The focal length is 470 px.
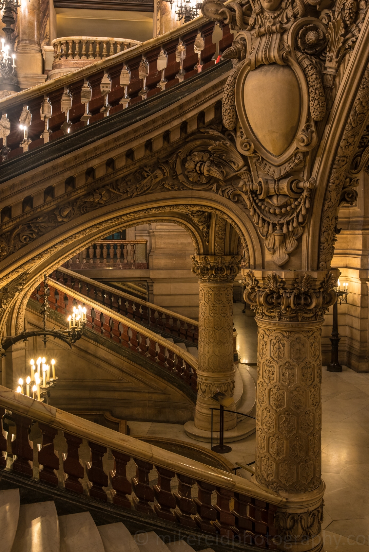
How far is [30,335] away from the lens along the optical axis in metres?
5.38

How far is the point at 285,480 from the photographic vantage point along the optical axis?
4.87 metres

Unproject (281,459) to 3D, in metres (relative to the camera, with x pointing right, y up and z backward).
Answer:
(1.00, -1.89, -4.90)

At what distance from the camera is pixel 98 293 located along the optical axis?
11633mm

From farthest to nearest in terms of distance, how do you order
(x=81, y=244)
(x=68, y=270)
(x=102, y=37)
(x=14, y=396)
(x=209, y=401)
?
1. (x=102, y=37)
2. (x=68, y=270)
3. (x=209, y=401)
4. (x=81, y=244)
5. (x=14, y=396)

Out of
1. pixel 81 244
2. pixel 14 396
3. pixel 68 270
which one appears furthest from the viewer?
pixel 68 270

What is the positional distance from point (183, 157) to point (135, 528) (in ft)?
11.7

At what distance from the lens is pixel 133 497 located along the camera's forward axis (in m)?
4.05

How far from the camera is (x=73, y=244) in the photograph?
745 cm

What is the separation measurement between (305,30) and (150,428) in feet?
25.8

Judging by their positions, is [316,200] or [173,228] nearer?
[316,200]

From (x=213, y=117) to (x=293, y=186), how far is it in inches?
45.3

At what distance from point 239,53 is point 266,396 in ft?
11.6

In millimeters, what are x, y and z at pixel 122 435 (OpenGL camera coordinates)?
(-527, -1357, -4055)

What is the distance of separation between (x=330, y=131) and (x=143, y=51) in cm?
231

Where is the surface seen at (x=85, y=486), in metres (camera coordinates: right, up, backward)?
(-0.80, -1.71, -3.88)

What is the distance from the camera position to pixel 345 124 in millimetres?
4228

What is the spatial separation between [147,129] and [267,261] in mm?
1840

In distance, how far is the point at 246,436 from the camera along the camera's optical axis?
882cm

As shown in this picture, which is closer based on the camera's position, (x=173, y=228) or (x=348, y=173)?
(x=348, y=173)

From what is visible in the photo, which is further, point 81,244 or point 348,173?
point 81,244

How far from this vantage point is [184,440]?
857 cm

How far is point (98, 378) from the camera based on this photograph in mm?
10163
